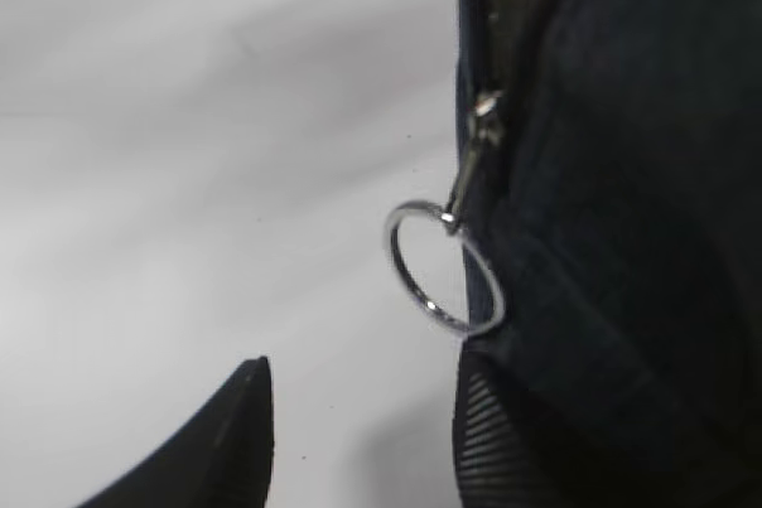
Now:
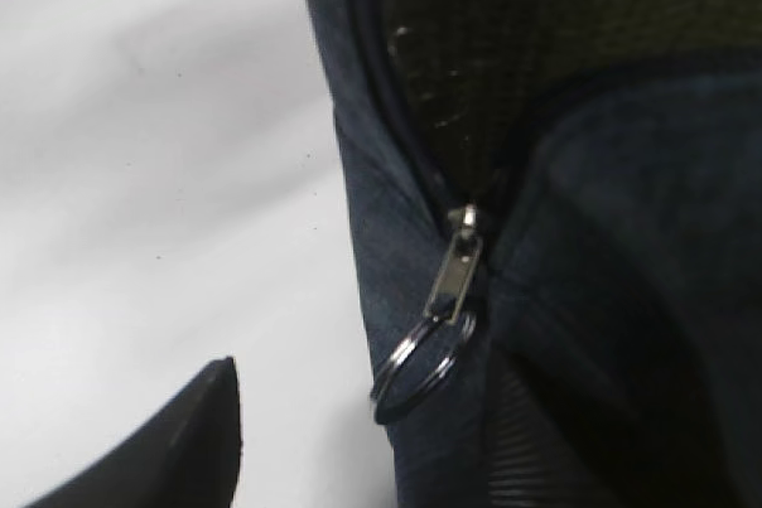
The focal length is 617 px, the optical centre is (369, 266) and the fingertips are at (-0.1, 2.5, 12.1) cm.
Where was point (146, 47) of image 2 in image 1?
[260, 39]
